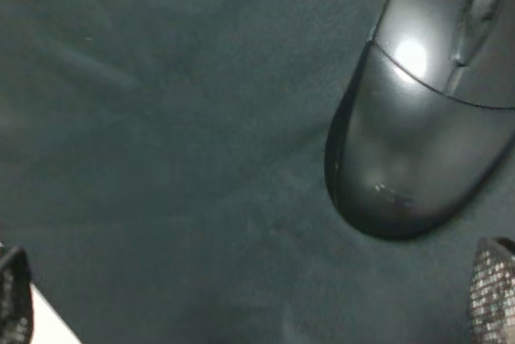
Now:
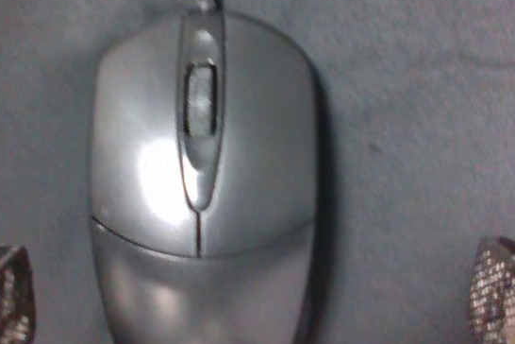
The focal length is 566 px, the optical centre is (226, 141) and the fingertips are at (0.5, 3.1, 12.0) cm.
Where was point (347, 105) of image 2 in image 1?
out of view
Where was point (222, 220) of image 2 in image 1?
[473, 79]
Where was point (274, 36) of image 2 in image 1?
out of view
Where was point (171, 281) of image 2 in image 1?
[413, 101]
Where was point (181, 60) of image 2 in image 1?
out of view
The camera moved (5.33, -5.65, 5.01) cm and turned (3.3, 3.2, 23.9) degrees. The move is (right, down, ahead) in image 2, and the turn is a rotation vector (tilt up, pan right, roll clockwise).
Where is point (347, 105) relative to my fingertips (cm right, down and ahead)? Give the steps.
Same point in image 1: out of view, so can't triangulate
Estimated depth ≈ 16.1 cm
Right of the camera = (x - centre x) × depth / focal length = (347 - 226) × 16.1 / 566 = 3.4 cm
Down from the camera = (y - centre y) × depth / focal length = (105 - 141) × 16.1 / 566 = -1.0 cm
From the fingertips = (right, down, depth) - fingertips = (3.4, -1.0, 16.1) - (0.5, 3.1, 12.0) = (2.9, -4.1, 4.1) cm
Would closing now pinch that exact spot? no
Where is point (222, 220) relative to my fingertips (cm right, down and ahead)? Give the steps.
Same point in image 1: (473, 79)
Lens distortion: small
With the camera's turn undone = (473, 79) rotated by (-3.3, -3.2, -23.9) degrees = (397, 26)
Disparity in y = 26 - 220 = -194 px
Pixels from centre = 26 - 141 = -115 px
Depth = (focal length × move down - pixels from centre × move ahead) / disparity = (566 × (-5.65) - (-115) × 5.01) / (-194) = (-3197.9 - (-576.15)) / (-194) = -2621.75 / (-194) = 13.5 cm
Right of the camera = (x - centre x) × depth / focal length = (222 - 226) × 13.5 / 566 = -0.1 cm
Down from the camera = (y - centre y) × depth / focal length = (220 - 141) × 13.5 / 566 = 1.9 cm
From the fingertips = (right, down, depth) - fingertips = (-0.1, 1.9, 13.5) - (0.5, 3.1, 12.0) = (-0.6, -1.2, 1.5) cm
Would closing now pinch that exact spot? no
